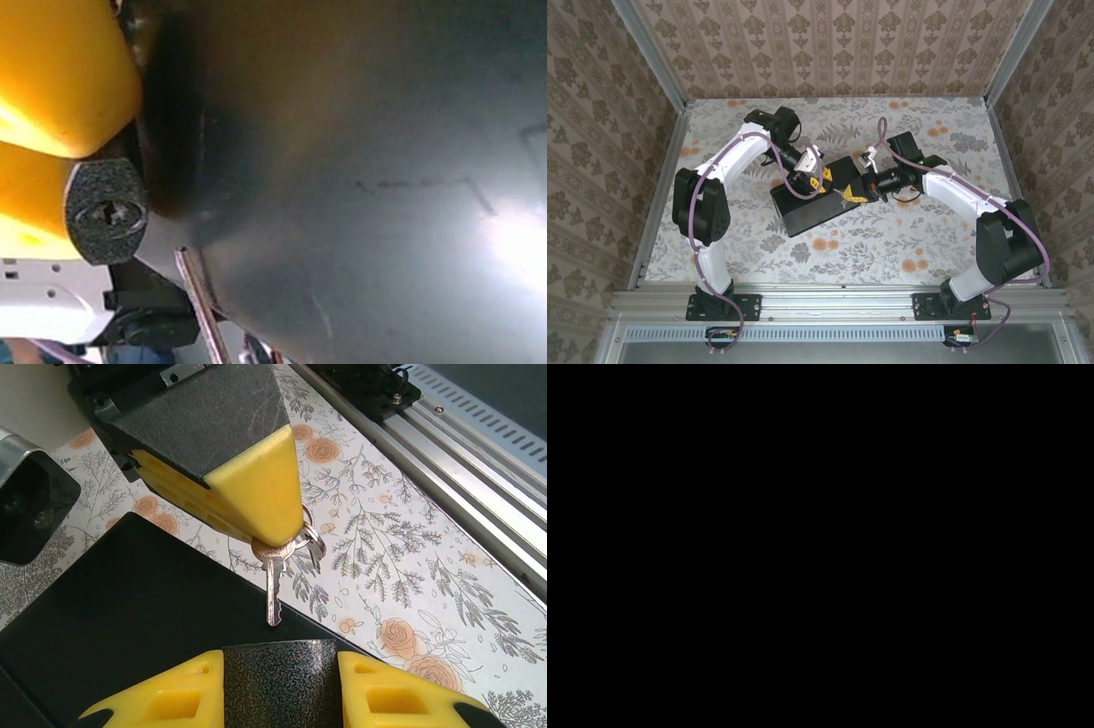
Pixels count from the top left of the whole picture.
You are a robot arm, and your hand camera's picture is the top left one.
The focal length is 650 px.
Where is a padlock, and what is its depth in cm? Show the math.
Pixel: (93, 186)
Edge pixels: (64, 210), (148, 210)
Span in pixels = 148 - 64 = 84 px
True span ~ 1.3 cm
Depth = focal length * true span / span in pixels = 650 * 1.3 / 84 = 10.1 cm
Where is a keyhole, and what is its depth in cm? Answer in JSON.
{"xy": [111, 212], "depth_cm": 10.1}
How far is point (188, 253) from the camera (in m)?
0.11
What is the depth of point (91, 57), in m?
0.09
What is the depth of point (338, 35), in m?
0.06
